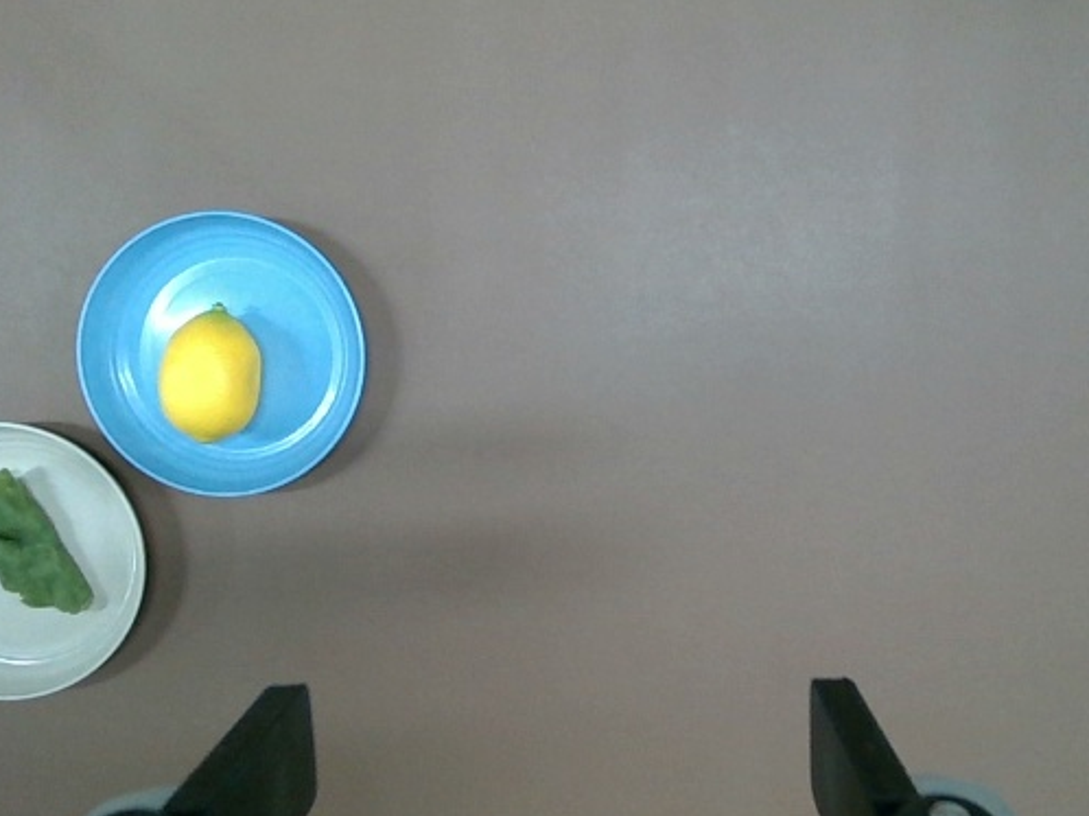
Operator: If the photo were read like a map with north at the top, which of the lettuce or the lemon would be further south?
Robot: The lettuce.
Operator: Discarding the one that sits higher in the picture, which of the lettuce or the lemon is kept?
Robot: The lettuce.
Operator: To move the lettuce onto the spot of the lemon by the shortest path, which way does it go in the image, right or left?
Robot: Right.
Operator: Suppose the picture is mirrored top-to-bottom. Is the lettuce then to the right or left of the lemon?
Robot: Left.
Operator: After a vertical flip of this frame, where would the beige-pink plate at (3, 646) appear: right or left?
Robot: Left.
